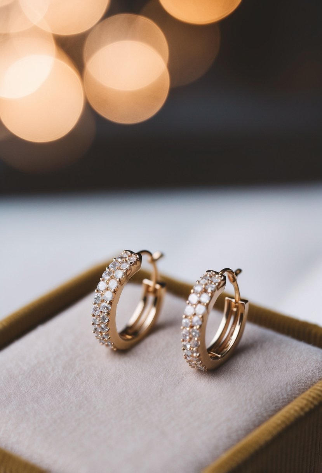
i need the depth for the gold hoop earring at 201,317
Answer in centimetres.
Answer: 9.5 centimetres
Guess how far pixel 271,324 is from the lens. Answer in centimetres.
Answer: 10.9 centimetres
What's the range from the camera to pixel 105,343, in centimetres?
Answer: 10.4 centimetres
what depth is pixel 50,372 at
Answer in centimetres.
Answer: 10.1 centimetres
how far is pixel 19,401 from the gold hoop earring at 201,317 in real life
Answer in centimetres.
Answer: 2.9 centimetres
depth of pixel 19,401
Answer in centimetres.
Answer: 9.6 centimetres
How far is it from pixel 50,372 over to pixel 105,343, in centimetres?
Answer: 0.9 centimetres
